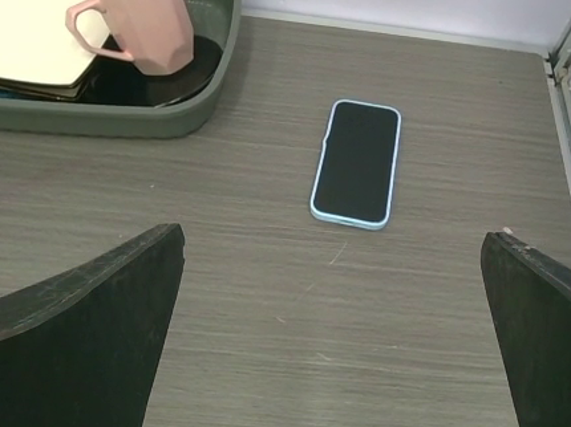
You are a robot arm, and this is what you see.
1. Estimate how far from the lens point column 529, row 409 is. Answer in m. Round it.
0.11 meters
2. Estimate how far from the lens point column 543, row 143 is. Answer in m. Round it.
0.55 meters
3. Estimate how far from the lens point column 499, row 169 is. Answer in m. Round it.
0.53 meters
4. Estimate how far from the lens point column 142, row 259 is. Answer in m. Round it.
0.13 meters
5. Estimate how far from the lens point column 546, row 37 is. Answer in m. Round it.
0.64 meters
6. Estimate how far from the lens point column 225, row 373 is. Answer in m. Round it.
0.43 meters
